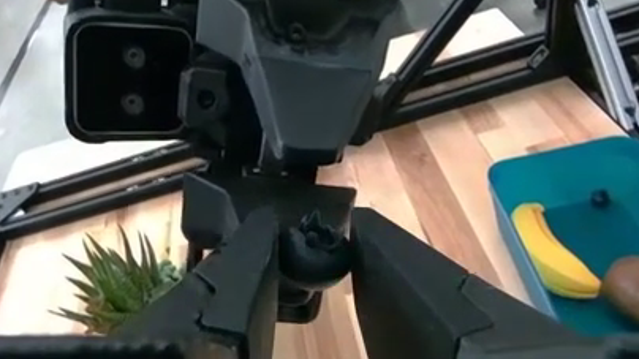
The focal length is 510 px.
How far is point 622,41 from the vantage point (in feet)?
2.122

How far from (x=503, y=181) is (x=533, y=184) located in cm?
3.0

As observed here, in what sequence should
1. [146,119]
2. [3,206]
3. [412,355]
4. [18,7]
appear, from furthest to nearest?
[18,7], [3,206], [146,119], [412,355]

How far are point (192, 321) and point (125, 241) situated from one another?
0.578 m

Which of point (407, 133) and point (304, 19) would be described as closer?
point (304, 19)

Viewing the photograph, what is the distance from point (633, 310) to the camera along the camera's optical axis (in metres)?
0.396

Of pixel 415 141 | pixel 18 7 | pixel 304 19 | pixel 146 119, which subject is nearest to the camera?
pixel 304 19

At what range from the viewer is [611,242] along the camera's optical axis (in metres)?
0.476

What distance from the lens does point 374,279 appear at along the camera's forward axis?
0.089 metres

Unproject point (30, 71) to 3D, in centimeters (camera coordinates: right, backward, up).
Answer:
(-187.0, -312.5, 69.4)

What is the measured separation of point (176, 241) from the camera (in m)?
0.603

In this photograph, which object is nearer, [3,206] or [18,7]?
[3,206]

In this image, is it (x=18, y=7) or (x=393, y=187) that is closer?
(x=393, y=187)

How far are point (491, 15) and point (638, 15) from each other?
185 mm

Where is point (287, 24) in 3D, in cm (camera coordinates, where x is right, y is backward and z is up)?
(-1.1, -17.4, 5.4)

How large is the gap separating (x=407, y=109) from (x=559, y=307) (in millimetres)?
298

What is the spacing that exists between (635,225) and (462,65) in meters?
0.292

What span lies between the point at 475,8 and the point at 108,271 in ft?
1.524

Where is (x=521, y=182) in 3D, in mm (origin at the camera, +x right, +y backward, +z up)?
(186, -494, -2)

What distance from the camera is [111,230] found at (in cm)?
64.5

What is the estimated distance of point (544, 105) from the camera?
2.046 ft

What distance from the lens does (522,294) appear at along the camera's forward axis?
0.462 m

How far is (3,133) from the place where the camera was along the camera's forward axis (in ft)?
8.639
